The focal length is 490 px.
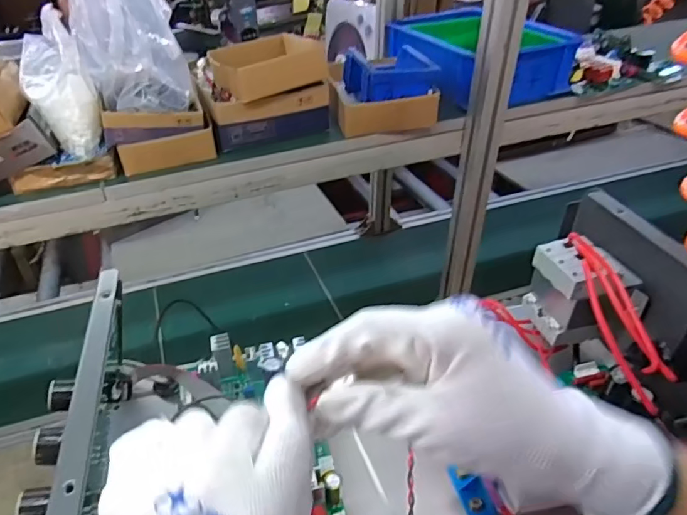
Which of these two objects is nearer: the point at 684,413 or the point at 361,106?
the point at 684,413

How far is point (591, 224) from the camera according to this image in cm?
48.2

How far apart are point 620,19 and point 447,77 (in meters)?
1.111

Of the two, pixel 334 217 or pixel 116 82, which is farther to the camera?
pixel 334 217

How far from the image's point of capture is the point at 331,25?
1952mm

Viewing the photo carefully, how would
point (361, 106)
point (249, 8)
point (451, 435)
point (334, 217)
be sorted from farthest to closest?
point (249, 8), point (334, 217), point (361, 106), point (451, 435)

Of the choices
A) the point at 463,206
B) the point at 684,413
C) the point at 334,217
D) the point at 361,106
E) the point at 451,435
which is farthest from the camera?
the point at 334,217

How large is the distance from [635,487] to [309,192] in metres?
1.271

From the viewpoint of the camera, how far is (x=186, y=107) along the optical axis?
648 millimetres

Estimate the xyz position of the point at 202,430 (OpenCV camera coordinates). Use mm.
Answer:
(-61, 74, 202)

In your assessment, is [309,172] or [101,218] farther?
[309,172]

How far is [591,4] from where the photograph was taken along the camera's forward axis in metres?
1.517

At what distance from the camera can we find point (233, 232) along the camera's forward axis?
4.460 ft

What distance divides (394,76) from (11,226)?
1.854 feet

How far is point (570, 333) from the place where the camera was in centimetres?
47.0

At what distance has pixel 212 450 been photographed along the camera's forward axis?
193mm

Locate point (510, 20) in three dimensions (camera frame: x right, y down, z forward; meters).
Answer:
(0.215, -0.312, 0.685)

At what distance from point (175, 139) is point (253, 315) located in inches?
17.03

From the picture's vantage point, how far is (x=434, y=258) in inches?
43.41

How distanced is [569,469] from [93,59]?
0.695m

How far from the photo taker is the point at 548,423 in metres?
0.221

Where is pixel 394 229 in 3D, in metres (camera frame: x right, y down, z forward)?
(0.122, -0.069, 1.249)

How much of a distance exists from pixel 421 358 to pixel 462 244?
0.690 metres
